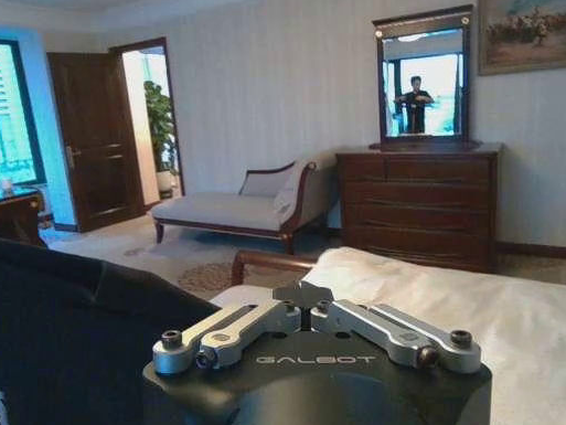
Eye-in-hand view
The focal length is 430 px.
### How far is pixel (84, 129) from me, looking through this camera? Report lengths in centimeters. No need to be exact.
Approximately 484 centimeters.

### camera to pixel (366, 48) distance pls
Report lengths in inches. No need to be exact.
Approximately 139 inches.

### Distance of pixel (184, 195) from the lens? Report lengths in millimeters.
Approximately 5013 millimeters.

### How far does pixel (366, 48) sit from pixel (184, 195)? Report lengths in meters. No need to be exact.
Approximately 2.63 meters.

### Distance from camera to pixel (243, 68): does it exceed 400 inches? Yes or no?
No.

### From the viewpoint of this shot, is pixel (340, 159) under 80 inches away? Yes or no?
No.

